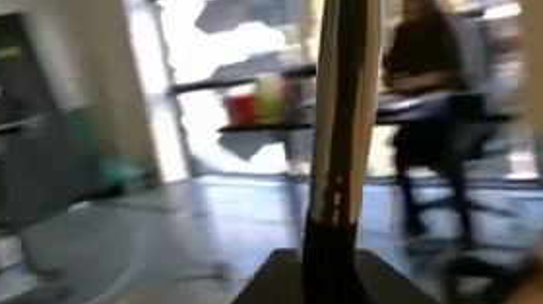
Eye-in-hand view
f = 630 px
Input: Out of pixel (142, 254) and the thin dark paintbrush near (336, 66), which one is the farther away?
Output: Pixel (142, 254)
Input: Out of pixel (117, 97) and pixel (272, 231), which one is the farther away?
Output: Pixel (117, 97)
Input: Out of pixel (55, 122) and pixel (429, 213), which one is the farther away?
Output: Pixel (55, 122)
Input: Out of pixel (512, 275) and pixel (493, 231), which one is the farther away?
Output: Pixel (493, 231)
Input: How far is pixel (272, 231) away from the thin dark paintbrush near (336, 66) (meters)?
Output: 3.67 m
Input: Estimate how far pixel (493, 231) lies from pixel (142, 254) in the physical scene. Answer in meters.
Output: 1.97 m
Input: What's the distance between pixel (429, 213) and pixel (55, 122) (meters)?
Output: 2.69 m
